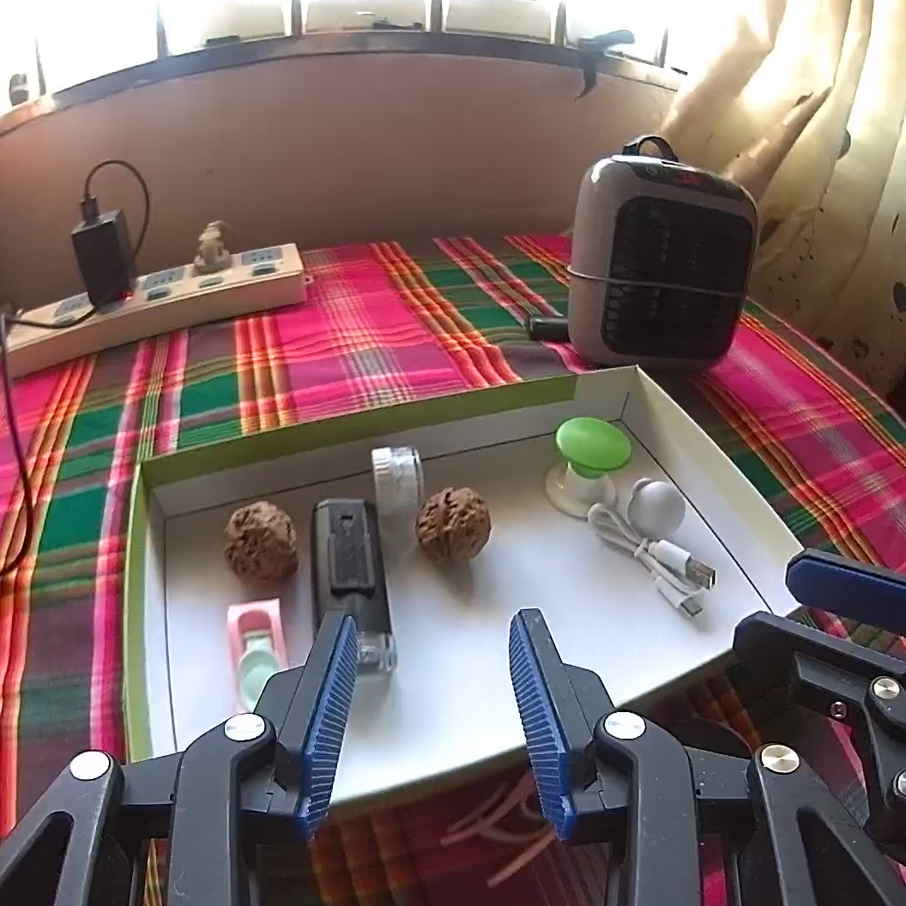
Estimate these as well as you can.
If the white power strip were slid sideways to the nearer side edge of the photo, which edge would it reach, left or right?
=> Left
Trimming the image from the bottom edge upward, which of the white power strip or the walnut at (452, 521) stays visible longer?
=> The white power strip
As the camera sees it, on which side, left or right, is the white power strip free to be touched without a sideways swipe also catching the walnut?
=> Left
